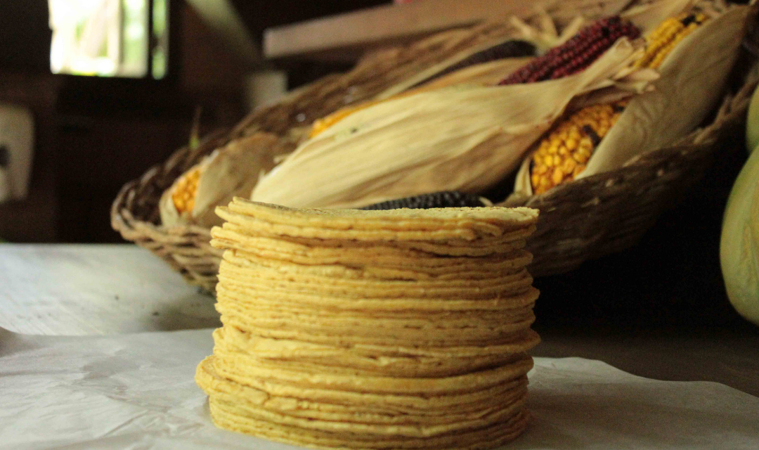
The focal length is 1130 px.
At its longest, the dried corn husk at (431, 142) measures roughly 9.3 inches.
A string stretched from the dark purple corn cob at (575, 53) to the dried corn husk at (431, 142) would measure 4.3 inches.
